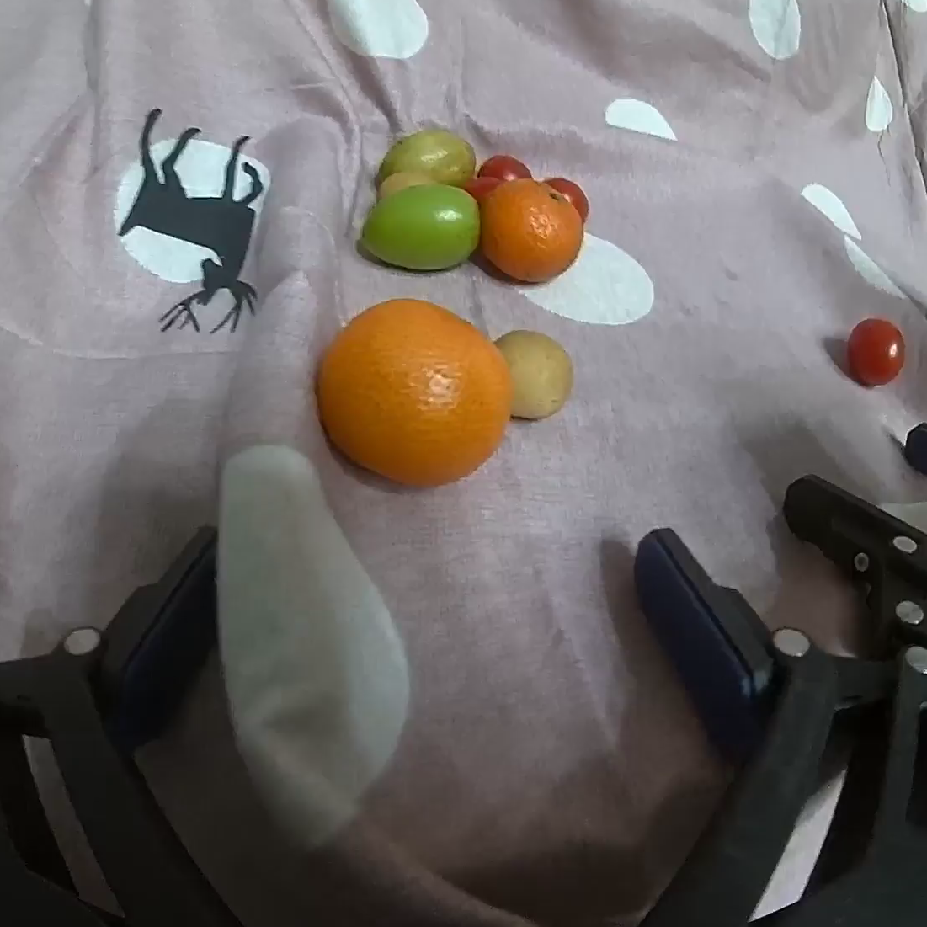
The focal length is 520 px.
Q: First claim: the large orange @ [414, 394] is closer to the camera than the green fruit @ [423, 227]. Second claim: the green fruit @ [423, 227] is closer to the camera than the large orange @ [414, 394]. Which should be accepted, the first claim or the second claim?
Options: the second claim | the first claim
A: the first claim
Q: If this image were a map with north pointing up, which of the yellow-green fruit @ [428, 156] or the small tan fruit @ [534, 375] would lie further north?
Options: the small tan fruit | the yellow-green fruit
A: the yellow-green fruit
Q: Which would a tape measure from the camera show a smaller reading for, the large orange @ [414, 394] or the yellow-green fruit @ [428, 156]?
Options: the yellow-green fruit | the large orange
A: the large orange
